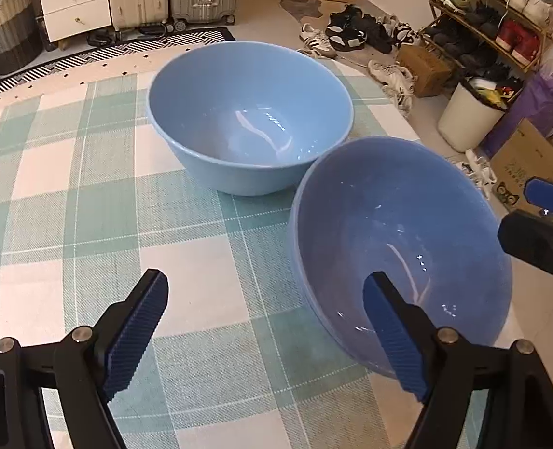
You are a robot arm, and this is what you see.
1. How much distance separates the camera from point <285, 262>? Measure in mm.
Approx. 285 mm.
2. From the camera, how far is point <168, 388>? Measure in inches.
Approx. 8.2 in.
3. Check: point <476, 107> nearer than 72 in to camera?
Yep.
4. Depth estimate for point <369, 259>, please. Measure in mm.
Approx. 271 mm.
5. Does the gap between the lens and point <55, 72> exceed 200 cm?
Nope.
